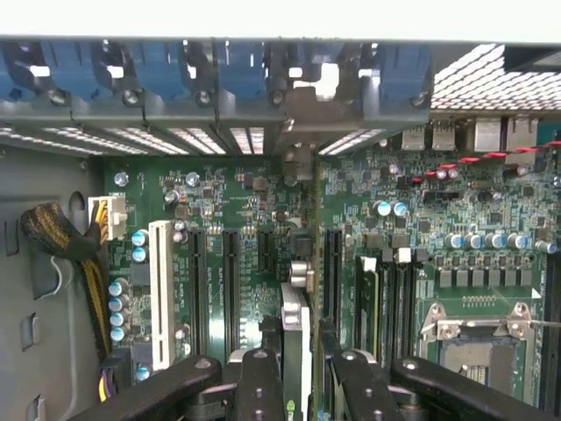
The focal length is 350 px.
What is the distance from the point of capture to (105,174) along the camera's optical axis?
204 mm

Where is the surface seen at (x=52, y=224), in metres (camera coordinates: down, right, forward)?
(0.004, -0.093, 0.140)

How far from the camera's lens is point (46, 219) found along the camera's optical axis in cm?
14.0

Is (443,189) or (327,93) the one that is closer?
(327,93)

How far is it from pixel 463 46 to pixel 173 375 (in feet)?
0.333

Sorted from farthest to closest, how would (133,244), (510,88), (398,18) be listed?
(133,244)
(510,88)
(398,18)

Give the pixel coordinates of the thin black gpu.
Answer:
[297, 343]

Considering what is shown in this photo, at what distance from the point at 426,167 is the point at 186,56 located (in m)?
0.168

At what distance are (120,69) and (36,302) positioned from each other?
0.396ft

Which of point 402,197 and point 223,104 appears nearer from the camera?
point 223,104

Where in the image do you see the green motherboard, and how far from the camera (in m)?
[264,202], 0.210 m

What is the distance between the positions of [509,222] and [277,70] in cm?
19.4

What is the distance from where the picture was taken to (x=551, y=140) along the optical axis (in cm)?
20.9

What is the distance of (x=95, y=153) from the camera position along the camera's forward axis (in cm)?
18.3

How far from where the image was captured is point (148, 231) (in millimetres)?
207

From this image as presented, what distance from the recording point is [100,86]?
8.8 centimetres

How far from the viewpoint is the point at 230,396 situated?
98 mm

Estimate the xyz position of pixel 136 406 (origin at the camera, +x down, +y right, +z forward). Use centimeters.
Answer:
(4.5, -3.4, 8.0)

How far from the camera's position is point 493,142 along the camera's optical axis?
0.184 meters
